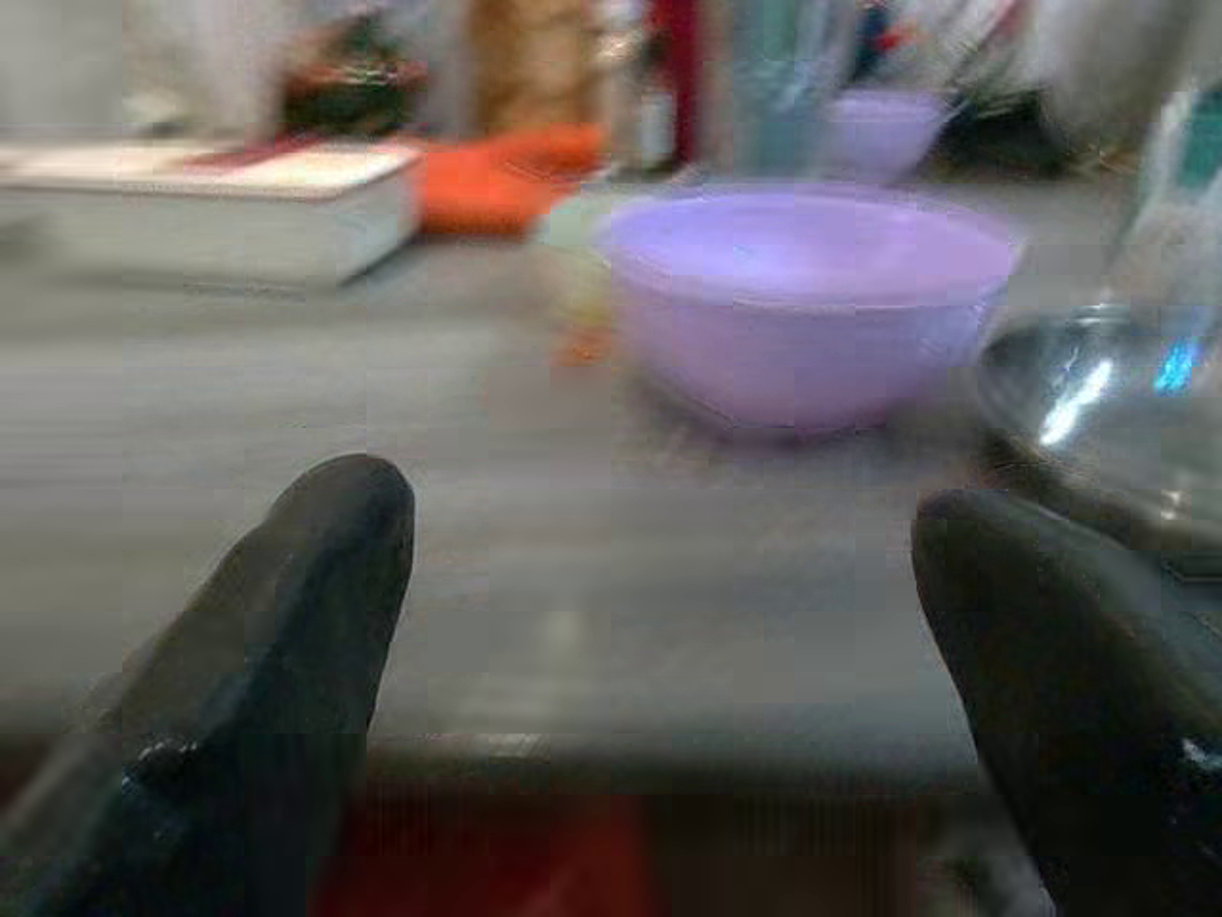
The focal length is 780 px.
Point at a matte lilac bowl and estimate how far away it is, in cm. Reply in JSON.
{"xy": [804, 310], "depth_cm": 20.3}
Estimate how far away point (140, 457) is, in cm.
25.3
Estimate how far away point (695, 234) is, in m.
0.30
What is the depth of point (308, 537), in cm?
7.5
